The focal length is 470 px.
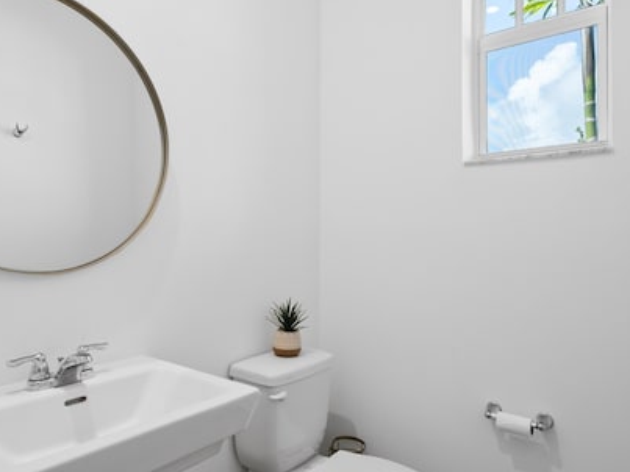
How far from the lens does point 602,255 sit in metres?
1.46

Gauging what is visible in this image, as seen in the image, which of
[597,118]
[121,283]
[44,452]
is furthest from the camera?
[597,118]

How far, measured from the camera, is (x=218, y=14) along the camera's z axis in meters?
1.59

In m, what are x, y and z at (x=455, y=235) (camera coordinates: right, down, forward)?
(0.50, 0.00, 1.72)

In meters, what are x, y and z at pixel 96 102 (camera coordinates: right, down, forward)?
(-0.62, -0.37, 1.27)

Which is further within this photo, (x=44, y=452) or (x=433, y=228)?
(x=433, y=228)

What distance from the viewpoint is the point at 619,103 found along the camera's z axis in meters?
1.43

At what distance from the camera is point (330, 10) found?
79.8 inches

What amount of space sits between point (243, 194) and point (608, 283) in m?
1.20

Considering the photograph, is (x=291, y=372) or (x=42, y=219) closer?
(x=42, y=219)

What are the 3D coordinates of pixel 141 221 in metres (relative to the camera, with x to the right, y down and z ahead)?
(-0.51, -0.04, 1.34)

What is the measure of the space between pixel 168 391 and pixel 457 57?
1.48m

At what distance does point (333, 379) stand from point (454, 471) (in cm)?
57

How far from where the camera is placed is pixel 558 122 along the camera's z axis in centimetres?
164

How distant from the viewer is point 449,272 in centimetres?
174

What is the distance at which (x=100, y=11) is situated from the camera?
49.8 inches

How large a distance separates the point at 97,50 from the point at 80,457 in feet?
3.40

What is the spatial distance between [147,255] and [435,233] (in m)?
1.03

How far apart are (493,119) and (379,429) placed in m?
1.29

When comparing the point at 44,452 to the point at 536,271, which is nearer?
the point at 44,452

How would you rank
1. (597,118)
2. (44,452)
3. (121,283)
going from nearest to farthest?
(44,452)
(121,283)
(597,118)

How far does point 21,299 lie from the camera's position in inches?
43.3

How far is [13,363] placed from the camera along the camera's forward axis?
3.36ft
